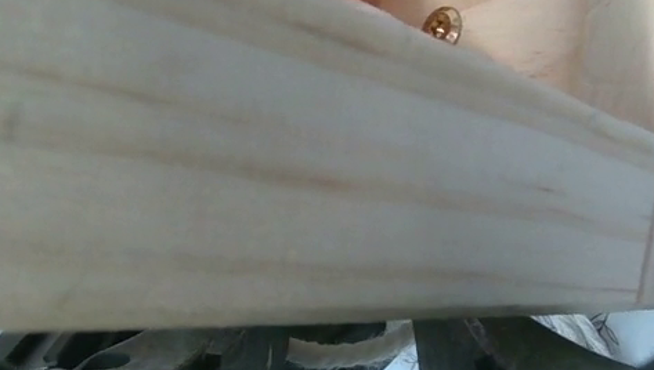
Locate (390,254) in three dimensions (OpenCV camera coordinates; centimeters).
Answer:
(0.7, 0.7, 6.1)

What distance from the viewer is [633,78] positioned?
8.4 centimetres

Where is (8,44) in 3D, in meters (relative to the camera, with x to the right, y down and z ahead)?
(-0.022, -0.010, 0.042)

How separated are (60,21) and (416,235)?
38 mm

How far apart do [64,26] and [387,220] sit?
3.3 centimetres

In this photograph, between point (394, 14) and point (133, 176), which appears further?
point (394, 14)

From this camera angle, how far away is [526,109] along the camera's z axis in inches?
2.57

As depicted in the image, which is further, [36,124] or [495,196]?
[495,196]

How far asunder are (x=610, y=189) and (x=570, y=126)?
12mm

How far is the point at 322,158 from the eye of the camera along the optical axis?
0.056 meters

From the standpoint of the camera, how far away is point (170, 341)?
0.085 meters

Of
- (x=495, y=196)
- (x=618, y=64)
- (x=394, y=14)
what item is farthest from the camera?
(x=394, y=14)

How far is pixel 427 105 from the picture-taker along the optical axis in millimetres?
60

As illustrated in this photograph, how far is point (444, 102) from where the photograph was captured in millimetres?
60

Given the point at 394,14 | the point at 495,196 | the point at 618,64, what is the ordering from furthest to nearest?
the point at 394,14
the point at 618,64
the point at 495,196

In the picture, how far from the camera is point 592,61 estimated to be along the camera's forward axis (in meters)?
0.089

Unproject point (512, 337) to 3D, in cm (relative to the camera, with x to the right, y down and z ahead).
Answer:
(2.6, 2.1, 8.2)

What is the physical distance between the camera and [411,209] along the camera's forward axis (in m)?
0.061

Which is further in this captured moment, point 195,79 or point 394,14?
point 394,14

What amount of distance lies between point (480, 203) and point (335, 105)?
0.069 ft

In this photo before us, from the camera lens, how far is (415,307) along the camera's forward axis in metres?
0.064

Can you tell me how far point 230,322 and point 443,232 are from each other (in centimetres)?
2.4

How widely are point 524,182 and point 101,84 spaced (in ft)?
0.149
